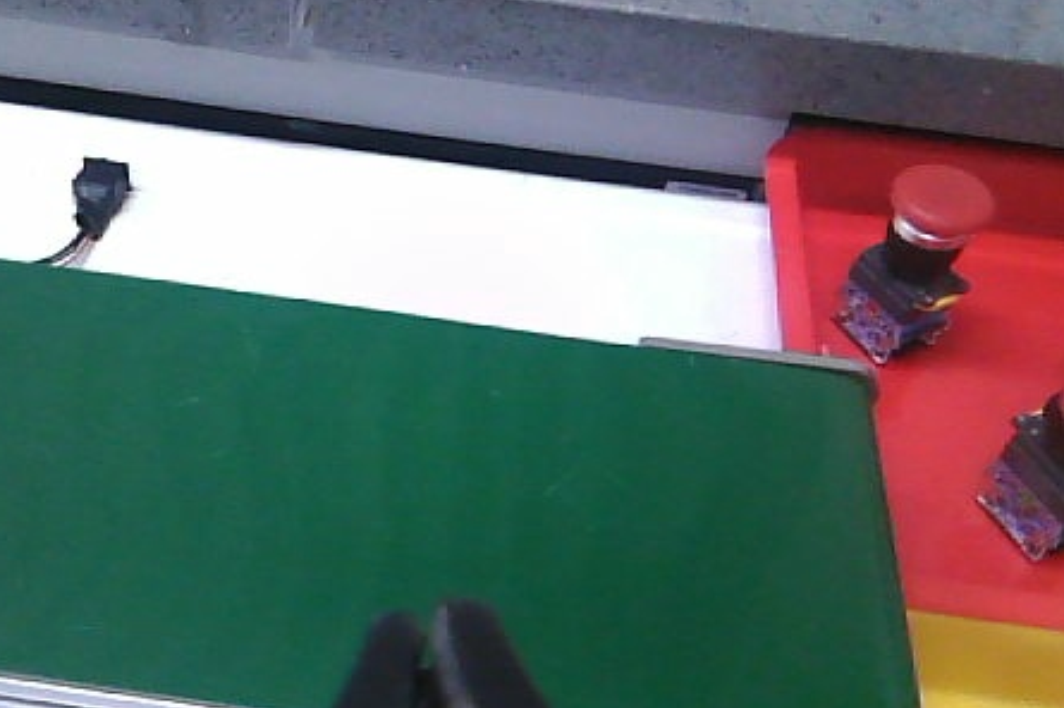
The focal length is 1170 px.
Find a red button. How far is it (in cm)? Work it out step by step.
Pixel: (936, 197)
Edge pixels: (893, 202), (993, 202)
Size in pixels = 993 - 893 = 100 px
Real size: about 3.6 cm
Depth = focal length * real size / size in pixels = 1170 * 3.6 / 100 = 42.1 cm
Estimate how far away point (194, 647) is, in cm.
31.2
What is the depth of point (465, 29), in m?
0.505
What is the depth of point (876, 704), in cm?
31.3
